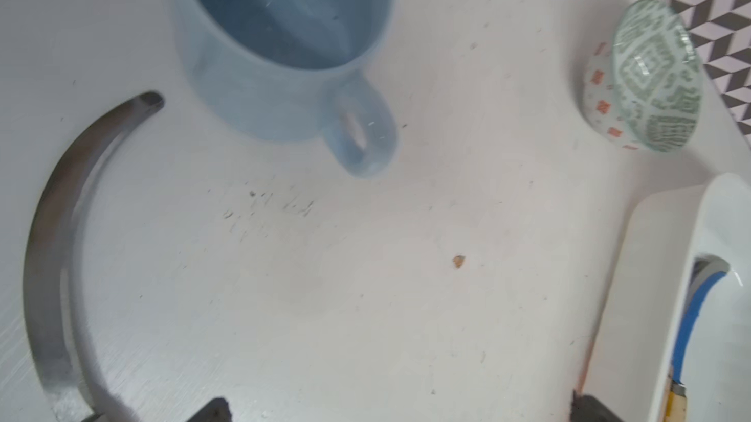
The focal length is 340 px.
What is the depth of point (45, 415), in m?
0.175
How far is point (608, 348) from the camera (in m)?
0.299
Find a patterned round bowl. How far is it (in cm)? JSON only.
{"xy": [643, 83], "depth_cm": 31.9}
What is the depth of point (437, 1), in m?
0.279
